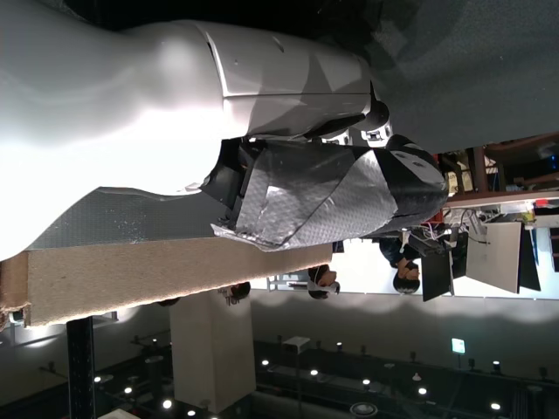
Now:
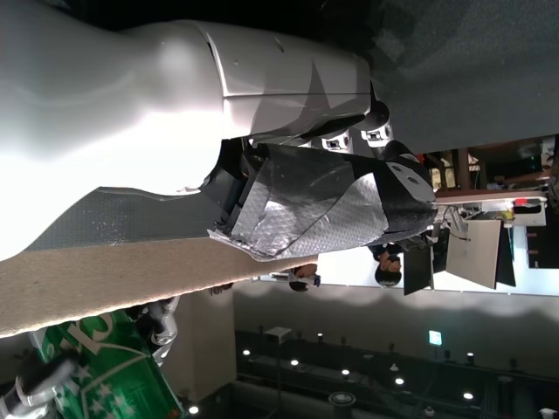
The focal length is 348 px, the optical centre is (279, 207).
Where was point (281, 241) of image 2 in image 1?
moved
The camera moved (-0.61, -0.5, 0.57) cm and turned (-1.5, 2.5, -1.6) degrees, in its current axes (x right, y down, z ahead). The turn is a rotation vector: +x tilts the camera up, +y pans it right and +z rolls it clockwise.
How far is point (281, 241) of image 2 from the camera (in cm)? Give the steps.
Match in image 1: it moved, so can't triangulate
Depth by eye ≈ 12.0 cm
